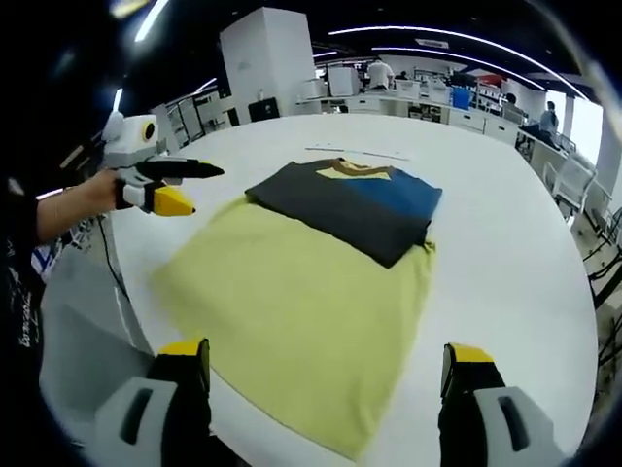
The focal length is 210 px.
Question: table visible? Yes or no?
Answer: yes

